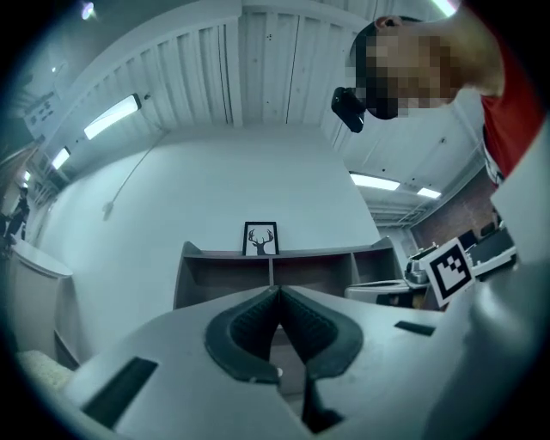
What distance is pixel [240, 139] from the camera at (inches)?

~42.1 in

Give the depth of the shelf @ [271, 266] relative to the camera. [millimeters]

~397 mm

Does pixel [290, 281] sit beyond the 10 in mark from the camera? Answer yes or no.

Yes

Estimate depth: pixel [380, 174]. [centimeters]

~199.8 cm

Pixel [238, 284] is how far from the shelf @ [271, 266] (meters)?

~0.183 m

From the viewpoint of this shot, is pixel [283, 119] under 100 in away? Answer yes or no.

Yes

